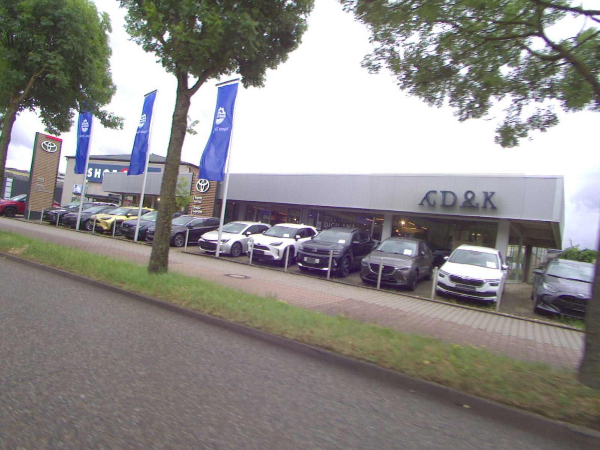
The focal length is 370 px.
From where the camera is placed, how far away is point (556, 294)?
9407 millimetres

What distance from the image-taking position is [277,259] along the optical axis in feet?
45.7

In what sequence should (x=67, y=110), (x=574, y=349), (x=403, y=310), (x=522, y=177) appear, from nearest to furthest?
(x=574, y=349) → (x=403, y=310) → (x=67, y=110) → (x=522, y=177)

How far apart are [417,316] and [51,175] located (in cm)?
2641

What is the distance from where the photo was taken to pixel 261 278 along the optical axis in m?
10.7

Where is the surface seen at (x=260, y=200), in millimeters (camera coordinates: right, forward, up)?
(-2249, 20776, 1309)

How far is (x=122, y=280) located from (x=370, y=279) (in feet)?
24.2

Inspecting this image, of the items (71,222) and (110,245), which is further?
(71,222)

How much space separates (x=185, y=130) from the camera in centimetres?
757

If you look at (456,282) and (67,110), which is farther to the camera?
(67,110)

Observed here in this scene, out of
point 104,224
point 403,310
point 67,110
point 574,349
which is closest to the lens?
point 574,349

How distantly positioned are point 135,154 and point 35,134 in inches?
457

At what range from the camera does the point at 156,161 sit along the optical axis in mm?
62535

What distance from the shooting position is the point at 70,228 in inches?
819

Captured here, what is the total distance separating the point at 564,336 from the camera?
771 centimetres

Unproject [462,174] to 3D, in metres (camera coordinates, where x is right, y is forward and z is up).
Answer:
(6.40, 14.75, 1.89)

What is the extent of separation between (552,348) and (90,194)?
75.6 m

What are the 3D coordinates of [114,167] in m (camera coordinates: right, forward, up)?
(-33.09, 65.97, 9.95)

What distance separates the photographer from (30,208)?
22.3 m

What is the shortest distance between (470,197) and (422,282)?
376 cm

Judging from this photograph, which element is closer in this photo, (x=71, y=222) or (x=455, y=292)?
(x=455, y=292)

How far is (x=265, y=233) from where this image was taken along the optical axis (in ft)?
50.7

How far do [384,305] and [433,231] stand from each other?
17.9 meters
